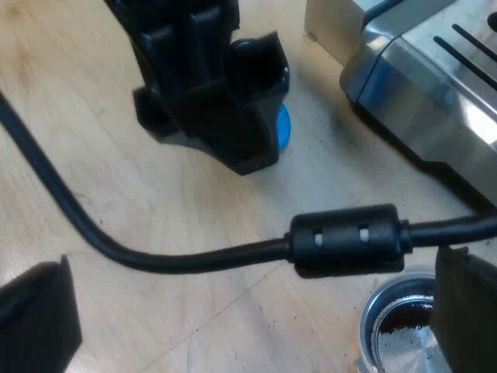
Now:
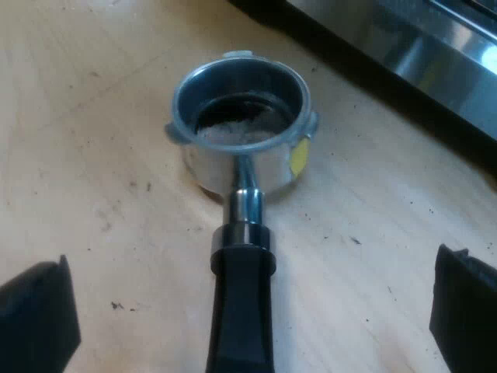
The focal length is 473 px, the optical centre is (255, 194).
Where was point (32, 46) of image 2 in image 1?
[218, 202]
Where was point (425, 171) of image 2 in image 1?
out of view
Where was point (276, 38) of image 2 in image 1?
[451, 201]
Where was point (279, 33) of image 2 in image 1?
[453, 194]
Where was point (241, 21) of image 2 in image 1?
[414, 177]
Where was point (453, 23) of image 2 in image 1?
out of view
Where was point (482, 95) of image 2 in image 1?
out of view
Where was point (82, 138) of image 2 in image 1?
[267, 316]
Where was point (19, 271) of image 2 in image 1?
out of view
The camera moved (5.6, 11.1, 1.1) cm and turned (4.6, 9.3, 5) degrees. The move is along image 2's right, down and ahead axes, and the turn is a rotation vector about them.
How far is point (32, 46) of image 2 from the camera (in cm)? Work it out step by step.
In image 1: (218, 202)
Lens distortion: small
Without the rotation = (218, 202) rotated by (-4.6, -9.3, -5) degrees = (141, 248)
Parallax in y = 248 - 46 = 202 px
Pixels from centre = 248 - 194 = 54 px
Depth = (focal length * move down - pixels from centre * move ahead) / parallax = (473 * 11.1 - 54 * 1.1) / 202 = (5250.3 - 59.4) / 202 = 5190.9 / 202 = 25.7 cm
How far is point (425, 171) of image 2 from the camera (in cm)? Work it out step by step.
In image 1: out of view, so can't triangulate
Depth: about 23.8 cm
